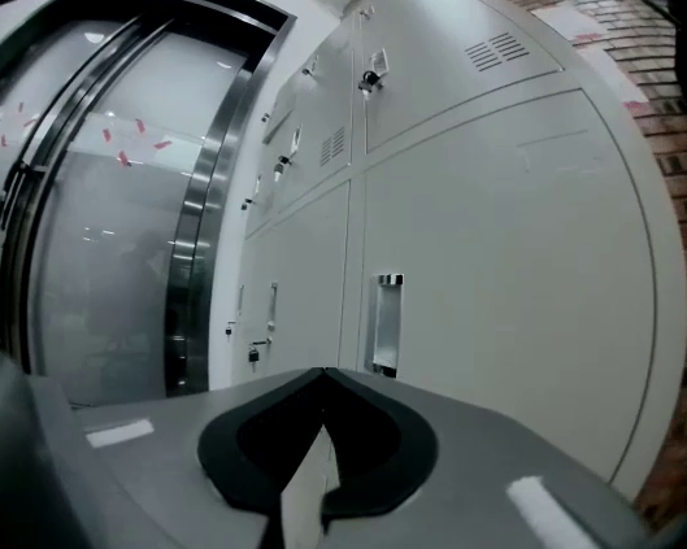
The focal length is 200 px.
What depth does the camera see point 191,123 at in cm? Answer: Approx. 72 centimetres
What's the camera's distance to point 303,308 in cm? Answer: Approx. 32 centimetres
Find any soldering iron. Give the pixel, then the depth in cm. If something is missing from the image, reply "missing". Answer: missing
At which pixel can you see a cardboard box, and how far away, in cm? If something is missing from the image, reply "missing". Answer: missing
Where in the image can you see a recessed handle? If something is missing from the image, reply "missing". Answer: 386,323
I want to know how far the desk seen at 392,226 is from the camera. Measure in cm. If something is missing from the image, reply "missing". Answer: missing
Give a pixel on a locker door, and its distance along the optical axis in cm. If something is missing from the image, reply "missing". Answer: 498,275, 13 centimetres
